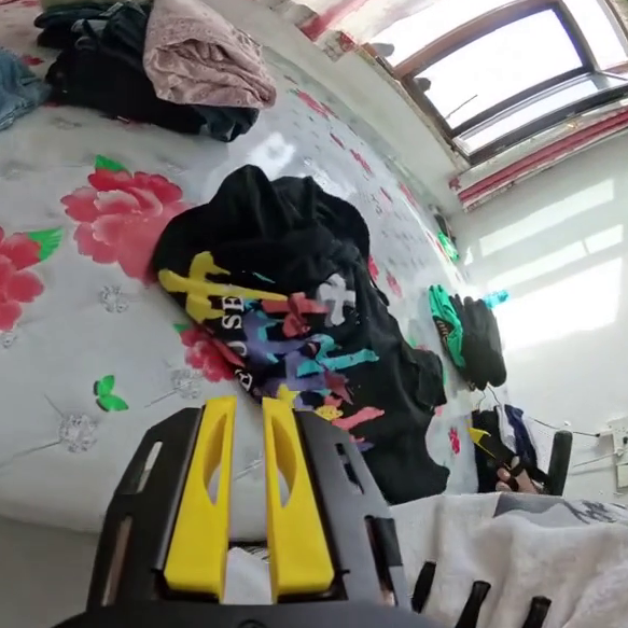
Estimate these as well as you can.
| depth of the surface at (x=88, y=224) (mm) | 290 |
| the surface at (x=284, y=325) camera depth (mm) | 374 |
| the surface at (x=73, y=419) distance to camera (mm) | 191 |
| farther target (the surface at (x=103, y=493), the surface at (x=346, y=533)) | surface at (x=103, y=493) |
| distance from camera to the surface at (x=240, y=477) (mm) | 278 |
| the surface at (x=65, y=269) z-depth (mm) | 248 |
